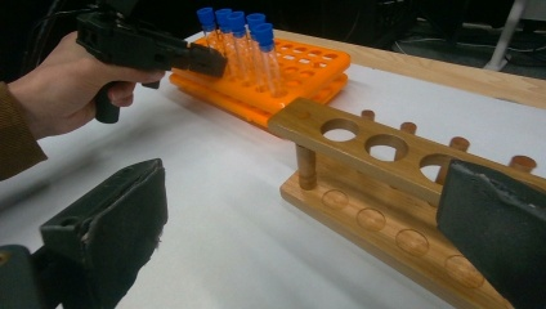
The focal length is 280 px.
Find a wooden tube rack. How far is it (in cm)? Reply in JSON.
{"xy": [370, 196], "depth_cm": 21.5}
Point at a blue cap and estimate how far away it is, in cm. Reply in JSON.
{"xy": [205, 14], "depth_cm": 28.9}
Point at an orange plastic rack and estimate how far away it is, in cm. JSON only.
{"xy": [313, 66], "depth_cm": 31.7}
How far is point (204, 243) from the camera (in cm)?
22.4
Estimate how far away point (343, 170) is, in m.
0.24
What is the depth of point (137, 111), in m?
0.40
